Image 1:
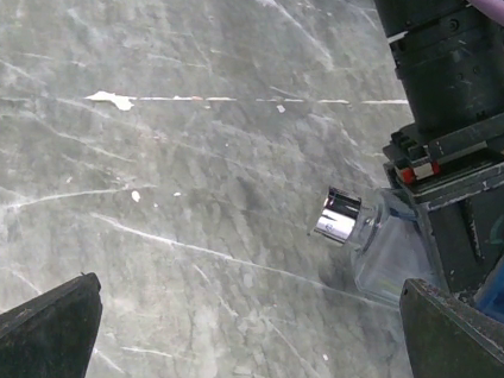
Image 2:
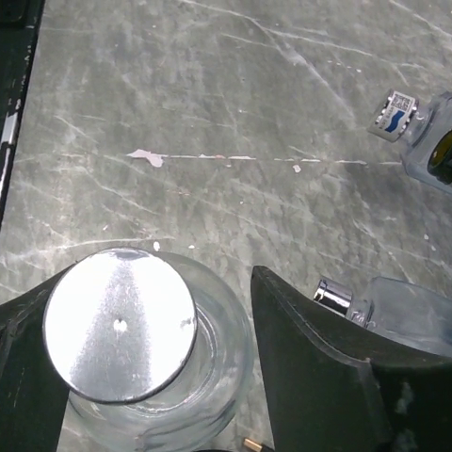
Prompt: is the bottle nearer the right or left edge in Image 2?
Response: Right

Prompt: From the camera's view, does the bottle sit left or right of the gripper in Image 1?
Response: Right

